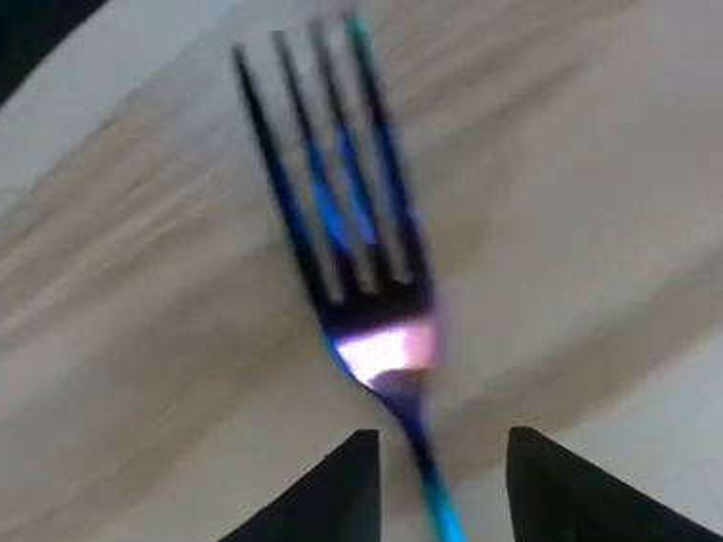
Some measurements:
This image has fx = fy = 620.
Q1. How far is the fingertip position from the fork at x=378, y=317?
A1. Approximately 3 centimetres.

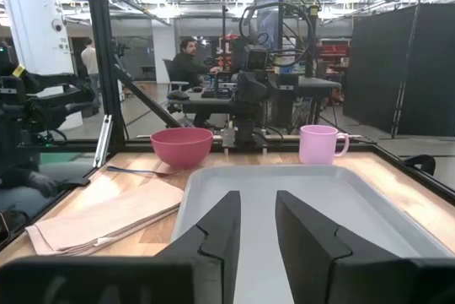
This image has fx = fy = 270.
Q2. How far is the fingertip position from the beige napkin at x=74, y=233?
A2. Approximately 40 centimetres.

